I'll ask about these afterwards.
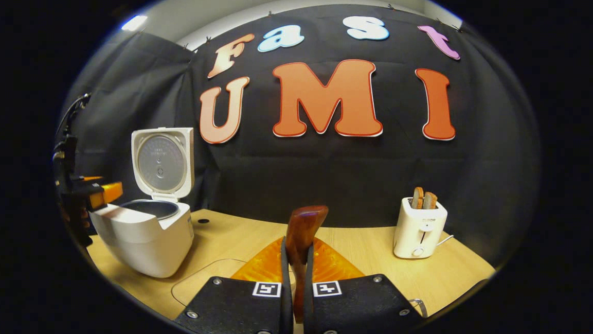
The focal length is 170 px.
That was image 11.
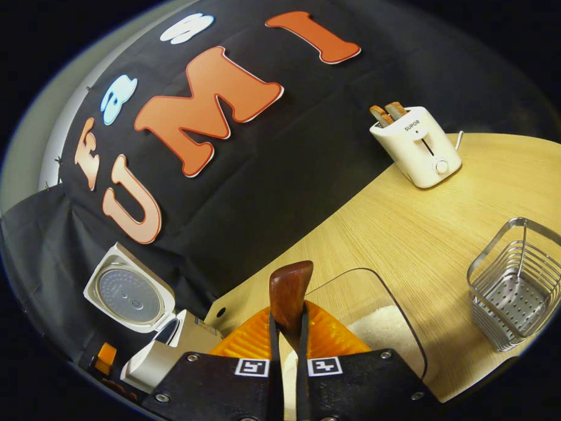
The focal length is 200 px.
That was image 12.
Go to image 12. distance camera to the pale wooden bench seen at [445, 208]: 275 millimeters
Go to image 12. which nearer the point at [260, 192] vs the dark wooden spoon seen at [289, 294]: the dark wooden spoon seen at [289, 294]
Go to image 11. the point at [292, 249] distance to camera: 110 millimeters
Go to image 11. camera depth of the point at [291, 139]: 601 millimeters
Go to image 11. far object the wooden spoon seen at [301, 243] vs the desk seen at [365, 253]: the desk
